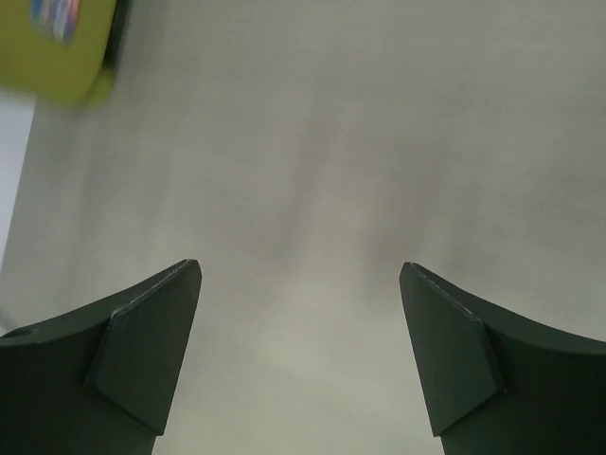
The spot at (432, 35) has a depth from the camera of 28 cm.
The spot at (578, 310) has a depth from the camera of 23 cm.
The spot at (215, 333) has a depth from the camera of 37 cm.
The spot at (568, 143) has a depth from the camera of 23 cm.
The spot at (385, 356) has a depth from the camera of 29 cm.
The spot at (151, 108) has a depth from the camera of 43 cm.
